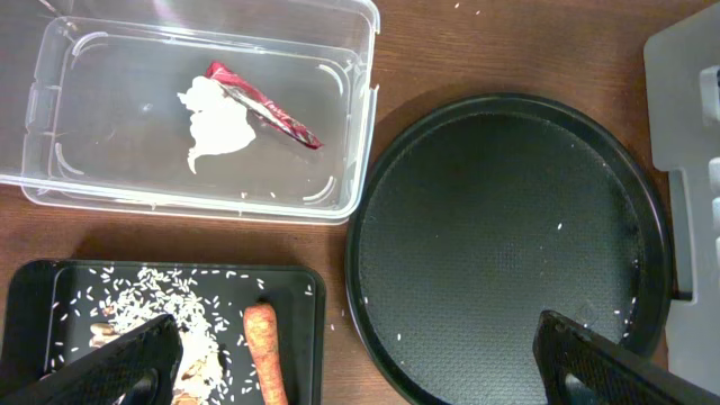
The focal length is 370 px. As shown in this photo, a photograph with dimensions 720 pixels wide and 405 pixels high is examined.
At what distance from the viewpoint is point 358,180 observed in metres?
0.308

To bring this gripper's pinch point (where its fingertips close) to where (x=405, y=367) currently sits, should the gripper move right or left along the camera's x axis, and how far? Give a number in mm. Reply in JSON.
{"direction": "right", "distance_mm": 47}

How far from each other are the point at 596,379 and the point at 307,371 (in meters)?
0.337

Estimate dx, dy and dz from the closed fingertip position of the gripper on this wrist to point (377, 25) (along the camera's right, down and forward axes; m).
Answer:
(0.015, -0.179, 0.203)

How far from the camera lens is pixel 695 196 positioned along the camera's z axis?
0.388 m

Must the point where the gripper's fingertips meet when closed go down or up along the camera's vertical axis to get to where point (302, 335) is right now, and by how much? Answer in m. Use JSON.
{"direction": "down", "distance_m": 0.100}

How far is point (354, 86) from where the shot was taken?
39.3 centimetres

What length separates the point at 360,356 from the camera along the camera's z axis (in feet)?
1.229

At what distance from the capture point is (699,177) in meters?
0.385

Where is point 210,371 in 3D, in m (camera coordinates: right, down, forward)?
(-0.145, 0.163, 0.351)

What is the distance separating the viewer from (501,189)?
1.334 feet

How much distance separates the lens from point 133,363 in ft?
0.249

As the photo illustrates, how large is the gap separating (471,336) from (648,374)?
0.352 meters

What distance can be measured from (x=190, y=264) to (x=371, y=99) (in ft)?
0.768

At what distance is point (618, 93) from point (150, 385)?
54.0cm

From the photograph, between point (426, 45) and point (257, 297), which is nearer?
point (257, 297)

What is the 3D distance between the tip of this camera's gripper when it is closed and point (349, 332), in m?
0.298

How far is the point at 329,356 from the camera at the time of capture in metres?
0.371

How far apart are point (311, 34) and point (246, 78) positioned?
0.081 m

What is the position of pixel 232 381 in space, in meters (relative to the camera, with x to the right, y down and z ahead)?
(-0.125, 0.175, 0.354)

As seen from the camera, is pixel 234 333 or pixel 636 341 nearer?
pixel 234 333

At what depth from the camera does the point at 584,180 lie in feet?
1.376

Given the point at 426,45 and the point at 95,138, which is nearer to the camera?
the point at 95,138

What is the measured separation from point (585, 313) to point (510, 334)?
0.092m

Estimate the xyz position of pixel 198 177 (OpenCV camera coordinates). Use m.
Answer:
(-0.164, -0.026, 0.369)
